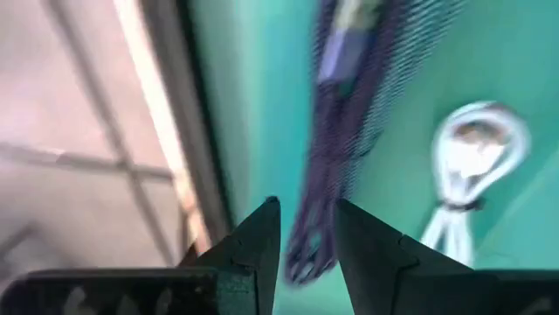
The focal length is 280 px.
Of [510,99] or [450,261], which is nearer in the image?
[450,261]

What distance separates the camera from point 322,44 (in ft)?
0.317

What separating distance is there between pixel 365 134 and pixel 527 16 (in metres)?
0.061

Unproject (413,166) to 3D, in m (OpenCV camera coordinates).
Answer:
(0.060, 0.003, 0.129)

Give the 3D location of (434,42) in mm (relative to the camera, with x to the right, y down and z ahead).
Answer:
(52, -40, 95)

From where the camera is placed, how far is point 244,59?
0.112 m

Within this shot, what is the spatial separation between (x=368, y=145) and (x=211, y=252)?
8.0 cm

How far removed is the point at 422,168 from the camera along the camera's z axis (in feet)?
0.419

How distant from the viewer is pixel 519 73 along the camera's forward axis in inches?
3.77

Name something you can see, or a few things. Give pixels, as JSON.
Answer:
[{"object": "white bundled cable", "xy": [476, 162]}, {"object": "dark USB-C cable", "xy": [345, 131]}]

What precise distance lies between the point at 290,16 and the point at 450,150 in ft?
0.272

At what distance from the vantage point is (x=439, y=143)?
11.7cm

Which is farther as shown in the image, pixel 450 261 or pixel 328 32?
pixel 328 32

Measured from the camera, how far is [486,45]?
9.4cm

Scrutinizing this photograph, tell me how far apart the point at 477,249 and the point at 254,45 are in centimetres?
14.8

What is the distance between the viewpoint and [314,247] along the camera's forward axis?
141 millimetres

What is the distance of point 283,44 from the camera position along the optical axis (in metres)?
0.106

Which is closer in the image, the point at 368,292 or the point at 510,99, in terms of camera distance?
the point at 368,292
